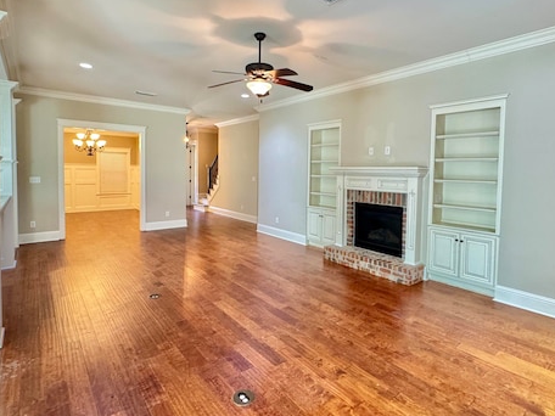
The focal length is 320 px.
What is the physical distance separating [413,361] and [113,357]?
2426 mm

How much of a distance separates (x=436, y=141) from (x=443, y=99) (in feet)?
1.95

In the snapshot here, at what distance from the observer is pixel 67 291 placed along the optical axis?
407 cm

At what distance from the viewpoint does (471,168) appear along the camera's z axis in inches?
170

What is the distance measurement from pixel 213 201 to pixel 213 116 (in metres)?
3.10

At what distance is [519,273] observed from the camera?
12.0ft

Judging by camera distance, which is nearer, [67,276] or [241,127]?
[67,276]

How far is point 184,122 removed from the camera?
7834mm

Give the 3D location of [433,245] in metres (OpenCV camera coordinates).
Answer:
(2.24, 0.51, 4.49)

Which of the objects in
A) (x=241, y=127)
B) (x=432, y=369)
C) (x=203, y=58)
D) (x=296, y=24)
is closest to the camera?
(x=432, y=369)

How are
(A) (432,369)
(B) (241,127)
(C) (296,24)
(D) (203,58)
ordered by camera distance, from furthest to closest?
(B) (241,127) → (D) (203,58) → (C) (296,24) → (A) (432,369)

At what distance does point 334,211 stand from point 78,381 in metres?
4.52

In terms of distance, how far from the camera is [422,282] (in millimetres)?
4457

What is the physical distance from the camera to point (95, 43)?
12.7 ft

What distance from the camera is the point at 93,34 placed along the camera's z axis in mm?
3625

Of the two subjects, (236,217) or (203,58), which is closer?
(203,58)

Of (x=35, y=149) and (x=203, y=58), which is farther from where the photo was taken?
(x=35, y=149)

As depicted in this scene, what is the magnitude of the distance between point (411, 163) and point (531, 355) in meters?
2.72

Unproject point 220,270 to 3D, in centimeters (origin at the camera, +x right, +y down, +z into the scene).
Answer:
(-83, 90, 484)

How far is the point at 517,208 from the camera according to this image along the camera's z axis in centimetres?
364

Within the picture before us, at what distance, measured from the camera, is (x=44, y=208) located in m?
6.56

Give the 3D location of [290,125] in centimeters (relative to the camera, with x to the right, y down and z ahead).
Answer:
(29, -180, 670)

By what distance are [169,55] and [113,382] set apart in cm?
372
